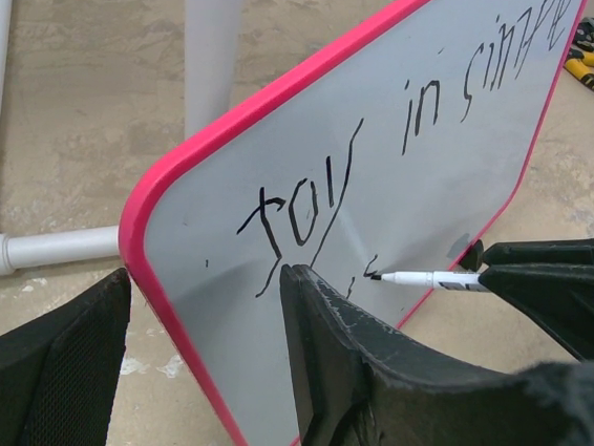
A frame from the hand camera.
Would the centre of the photo get closer to the white marker at pixel (x=451, y=280) if the white marker at pixel (x=451, y=280) were nudged slightly leftward? Yes
Should a planner that only sees the right half of the picture be able to grasp the white marker at pixel (x=451, y=280)? Yes
